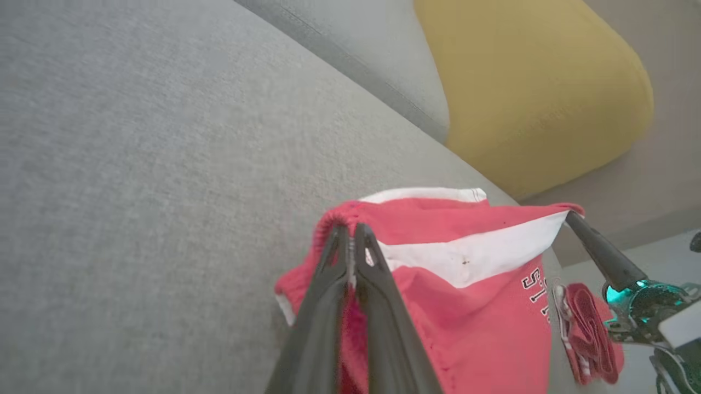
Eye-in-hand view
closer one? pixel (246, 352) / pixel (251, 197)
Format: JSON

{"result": "pixel (246, 352)"}

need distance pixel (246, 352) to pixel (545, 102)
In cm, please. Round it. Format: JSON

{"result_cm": 66}

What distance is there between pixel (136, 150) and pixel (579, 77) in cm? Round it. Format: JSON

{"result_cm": 69}

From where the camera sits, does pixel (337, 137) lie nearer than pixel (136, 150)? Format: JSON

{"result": false}

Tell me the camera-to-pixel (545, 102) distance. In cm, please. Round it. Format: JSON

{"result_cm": 52}

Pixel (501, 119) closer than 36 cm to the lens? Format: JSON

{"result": false}

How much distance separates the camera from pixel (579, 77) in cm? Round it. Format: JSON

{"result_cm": 49}

